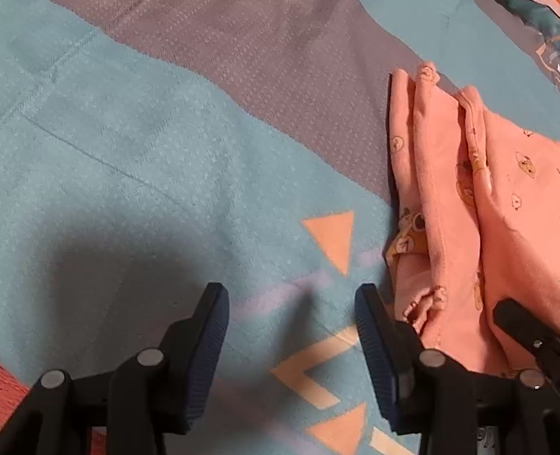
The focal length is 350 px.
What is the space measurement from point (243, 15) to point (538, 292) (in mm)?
255

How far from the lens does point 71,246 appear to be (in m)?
0.131

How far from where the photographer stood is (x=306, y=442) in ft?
0.476

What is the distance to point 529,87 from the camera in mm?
351

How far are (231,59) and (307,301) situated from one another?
5.67 inches

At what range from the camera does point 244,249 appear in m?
0.159

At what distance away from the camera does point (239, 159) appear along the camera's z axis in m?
0.170

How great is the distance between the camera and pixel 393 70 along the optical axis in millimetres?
237

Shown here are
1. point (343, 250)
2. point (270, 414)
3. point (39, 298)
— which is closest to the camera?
point (39, 298)

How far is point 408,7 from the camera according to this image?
0.919 ft

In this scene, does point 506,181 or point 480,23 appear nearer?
point 506,181

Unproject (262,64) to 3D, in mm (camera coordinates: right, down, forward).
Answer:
(-12, -100, 194)

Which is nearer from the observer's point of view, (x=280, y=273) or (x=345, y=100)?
(x=280, y=273)

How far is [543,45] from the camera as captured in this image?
1.427 ft

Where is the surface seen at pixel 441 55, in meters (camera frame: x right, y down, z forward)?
(0.155, -0.165, 0.274)

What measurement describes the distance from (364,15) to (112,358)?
0.983 ft

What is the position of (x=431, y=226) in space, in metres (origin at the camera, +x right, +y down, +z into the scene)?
(0.076, 0.000, 0.162)

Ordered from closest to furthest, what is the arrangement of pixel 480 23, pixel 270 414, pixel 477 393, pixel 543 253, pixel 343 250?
1. pixel 477 393
2. pixel 270 414
3. pixel 343 250
4. pixel 543 253
5. pixel 480 23

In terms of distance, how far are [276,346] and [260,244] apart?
48 millimetres

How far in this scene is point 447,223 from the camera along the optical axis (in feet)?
0.582

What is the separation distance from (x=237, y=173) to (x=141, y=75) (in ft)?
0.257

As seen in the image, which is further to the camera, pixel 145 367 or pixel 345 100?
pixel 345 100

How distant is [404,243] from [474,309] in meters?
0.068
